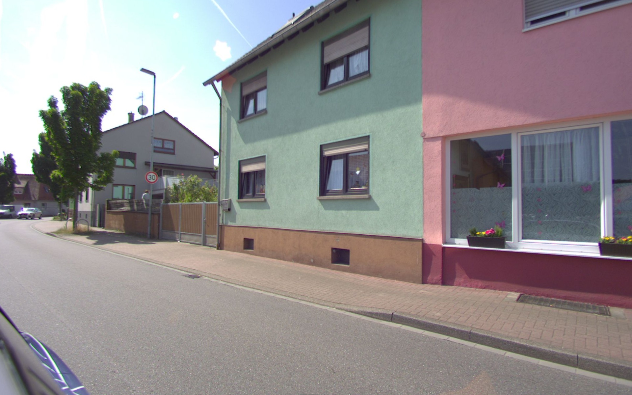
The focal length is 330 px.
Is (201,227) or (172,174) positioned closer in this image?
(201,227)

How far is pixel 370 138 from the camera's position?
23.9 feet

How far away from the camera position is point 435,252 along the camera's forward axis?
6071mm

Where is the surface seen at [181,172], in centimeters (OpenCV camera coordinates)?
(-1213, -218, 3082)

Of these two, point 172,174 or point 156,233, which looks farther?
point 172,174

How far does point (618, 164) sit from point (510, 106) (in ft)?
5.62

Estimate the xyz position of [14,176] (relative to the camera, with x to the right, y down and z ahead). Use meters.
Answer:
(-46.61, -2.99, 51.66)

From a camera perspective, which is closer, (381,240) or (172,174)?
(381,240)

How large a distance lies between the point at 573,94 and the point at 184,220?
13346 millimetres

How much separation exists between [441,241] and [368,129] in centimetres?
280

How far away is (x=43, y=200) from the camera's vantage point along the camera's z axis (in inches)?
2469

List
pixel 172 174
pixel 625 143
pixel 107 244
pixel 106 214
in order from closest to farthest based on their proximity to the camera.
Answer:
pixel 625 143
pixel 107 244
pixel 106 214
pixel 172 174

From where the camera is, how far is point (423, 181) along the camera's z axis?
6.34 metres

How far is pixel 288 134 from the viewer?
9.29m

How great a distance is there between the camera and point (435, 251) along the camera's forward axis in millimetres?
6082

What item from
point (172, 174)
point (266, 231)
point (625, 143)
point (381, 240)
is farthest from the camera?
point (172, 174)

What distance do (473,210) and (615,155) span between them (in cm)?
207

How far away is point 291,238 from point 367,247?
2.48 m

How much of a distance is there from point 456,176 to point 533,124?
1.42 meters

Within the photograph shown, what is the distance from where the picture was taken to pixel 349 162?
8.19 meters

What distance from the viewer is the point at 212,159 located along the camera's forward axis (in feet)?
108

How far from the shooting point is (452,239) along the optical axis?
5.97 meters

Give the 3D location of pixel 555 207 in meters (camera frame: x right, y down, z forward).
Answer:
(3.90, 0.17, 5.24)
